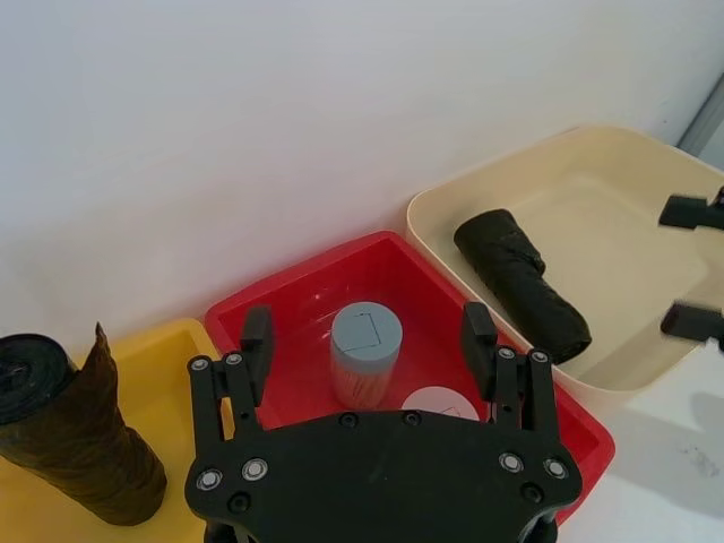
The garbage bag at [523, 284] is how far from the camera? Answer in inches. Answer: 16.1
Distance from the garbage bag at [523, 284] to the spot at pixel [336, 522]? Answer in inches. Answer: 14.1
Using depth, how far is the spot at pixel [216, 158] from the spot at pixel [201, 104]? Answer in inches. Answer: 1.4
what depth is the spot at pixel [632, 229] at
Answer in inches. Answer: 20.8
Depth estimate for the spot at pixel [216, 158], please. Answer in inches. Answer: 11.3
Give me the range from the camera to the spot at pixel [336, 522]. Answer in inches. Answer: 3.5
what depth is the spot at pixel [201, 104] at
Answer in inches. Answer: 10.2
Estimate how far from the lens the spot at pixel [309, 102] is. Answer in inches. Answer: 11.9
